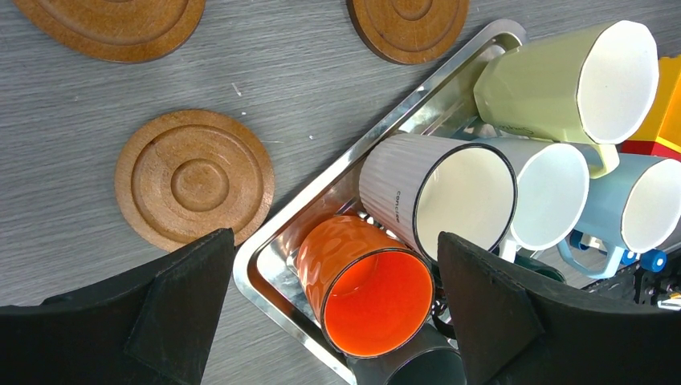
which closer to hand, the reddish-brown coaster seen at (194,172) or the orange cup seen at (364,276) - the reddish-brown coaster
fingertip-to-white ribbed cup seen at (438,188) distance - 0.191 m
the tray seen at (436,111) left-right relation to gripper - right
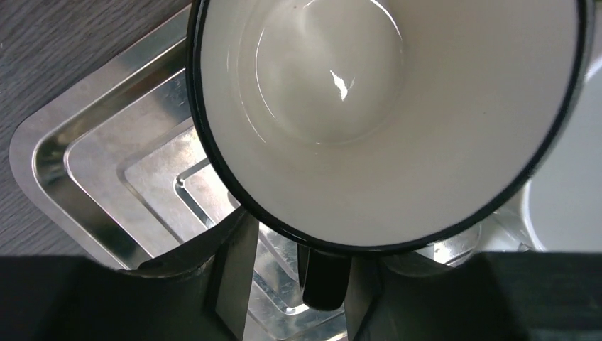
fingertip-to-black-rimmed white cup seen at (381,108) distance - 0.061 m
